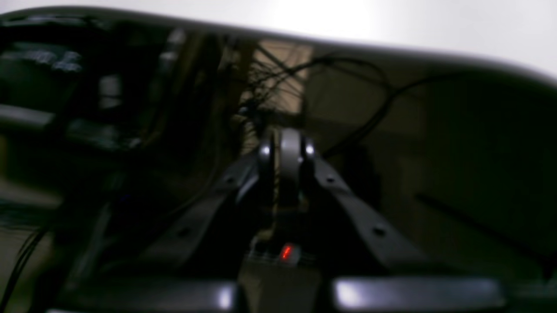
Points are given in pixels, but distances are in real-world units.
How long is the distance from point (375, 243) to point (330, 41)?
103 millimetres

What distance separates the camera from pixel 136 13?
5.14 inches

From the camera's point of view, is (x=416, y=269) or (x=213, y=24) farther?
(x=213, y=24)

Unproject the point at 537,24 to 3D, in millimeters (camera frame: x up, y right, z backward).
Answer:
(74, 139, -126)

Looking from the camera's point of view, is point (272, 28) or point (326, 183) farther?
point (272, 28)

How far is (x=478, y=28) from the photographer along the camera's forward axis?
0.405 feet

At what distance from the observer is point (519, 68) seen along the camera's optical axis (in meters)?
0.117

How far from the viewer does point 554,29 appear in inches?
4.92

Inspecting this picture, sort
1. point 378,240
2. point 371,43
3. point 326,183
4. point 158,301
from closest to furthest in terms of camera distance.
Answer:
point 158,301 → point 378,240 → point 326,183 → point 371,43

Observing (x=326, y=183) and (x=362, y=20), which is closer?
(x=326, y=183)

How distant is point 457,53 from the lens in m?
0.118

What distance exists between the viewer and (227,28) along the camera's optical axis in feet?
0.415

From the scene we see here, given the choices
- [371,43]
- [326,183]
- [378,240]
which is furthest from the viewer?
[371,43]

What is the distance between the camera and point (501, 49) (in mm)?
120

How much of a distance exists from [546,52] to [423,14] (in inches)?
2.62

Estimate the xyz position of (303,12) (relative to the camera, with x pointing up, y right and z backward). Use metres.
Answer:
(0.079, 0.011, -0.127)

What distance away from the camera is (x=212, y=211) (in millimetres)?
70

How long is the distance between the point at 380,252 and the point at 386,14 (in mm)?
126

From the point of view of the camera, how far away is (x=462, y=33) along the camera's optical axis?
122mm

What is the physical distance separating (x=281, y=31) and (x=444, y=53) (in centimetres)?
8.3

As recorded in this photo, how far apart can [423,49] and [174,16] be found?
13.3cm

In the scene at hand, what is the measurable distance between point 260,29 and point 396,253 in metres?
0.120

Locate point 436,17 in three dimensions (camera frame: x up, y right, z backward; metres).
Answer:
(0.076, 0.082, -0.125)
